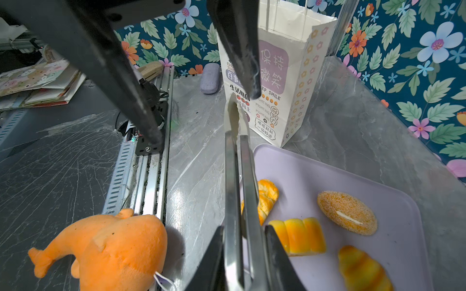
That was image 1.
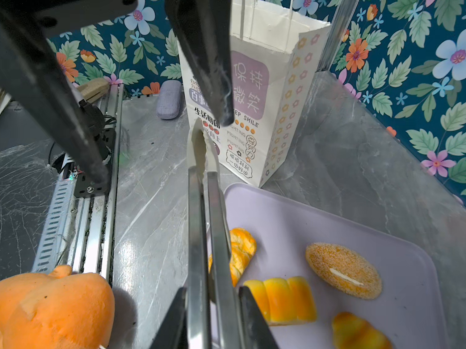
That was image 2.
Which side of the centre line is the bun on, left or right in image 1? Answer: Right
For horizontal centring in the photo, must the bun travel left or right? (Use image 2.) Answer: Left
